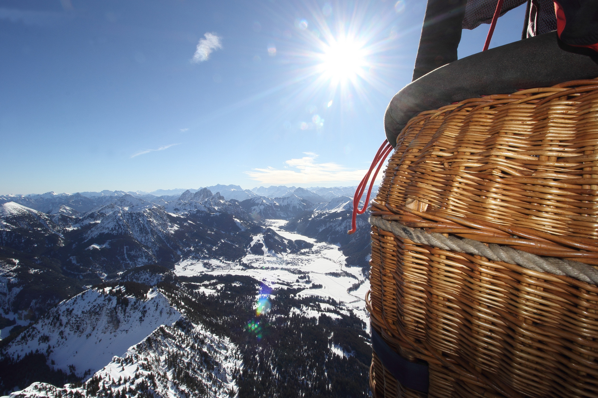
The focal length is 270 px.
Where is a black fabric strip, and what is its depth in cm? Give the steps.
Pixel: (401, 366)
Endpoints: (372, 340), (427, 388)
Size in pixels = √((427 − 372)² + (388 − 340)²) = 73 px
Real size ≈ 20.0 cm
Distance = focal length × real size ÷ size in pixels = 270 × 20.0 ÷ 73 = 74.0 cm
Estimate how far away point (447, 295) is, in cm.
72.4
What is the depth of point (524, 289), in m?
0.711
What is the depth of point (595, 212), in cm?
70.5
